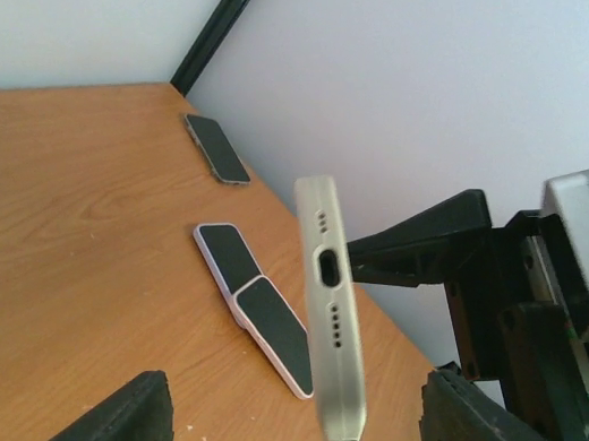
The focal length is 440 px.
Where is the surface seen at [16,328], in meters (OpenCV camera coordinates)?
(-0.230, 0.089, 0.357)

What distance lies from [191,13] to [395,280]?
2.115 ft

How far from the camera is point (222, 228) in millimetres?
596

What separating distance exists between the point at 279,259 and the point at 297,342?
0.153 meters

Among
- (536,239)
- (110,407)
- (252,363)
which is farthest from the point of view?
(252,363)

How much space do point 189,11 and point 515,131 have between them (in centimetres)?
52.8

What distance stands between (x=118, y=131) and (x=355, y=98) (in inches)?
14.56

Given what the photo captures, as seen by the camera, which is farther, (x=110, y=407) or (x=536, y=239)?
(x=536, y=239)

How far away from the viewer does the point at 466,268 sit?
0.205 metres

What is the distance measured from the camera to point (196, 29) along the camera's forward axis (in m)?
0.752

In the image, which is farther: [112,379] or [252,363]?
[252,363]

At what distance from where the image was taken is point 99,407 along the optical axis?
7.2cm

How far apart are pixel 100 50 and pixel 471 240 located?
23.55 inches

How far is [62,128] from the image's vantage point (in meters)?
0.543

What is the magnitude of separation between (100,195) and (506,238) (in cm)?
45.4

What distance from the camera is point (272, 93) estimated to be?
2.565 feet

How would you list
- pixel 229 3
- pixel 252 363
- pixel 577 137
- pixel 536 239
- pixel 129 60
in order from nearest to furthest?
1. pixel 536 239
2. pixel 252 363
3. pixel 577 137
4. pixel 129 60
5. pixel 229 3

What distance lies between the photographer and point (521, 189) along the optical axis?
675 mm

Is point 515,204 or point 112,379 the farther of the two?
point 515,204

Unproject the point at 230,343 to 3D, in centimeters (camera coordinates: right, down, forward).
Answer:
(-7.3, 14.0, 49.8)

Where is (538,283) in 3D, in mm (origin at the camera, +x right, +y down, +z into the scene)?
(97, 25, 175)

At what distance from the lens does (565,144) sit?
63.5 cm

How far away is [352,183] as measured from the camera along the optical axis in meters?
0.773
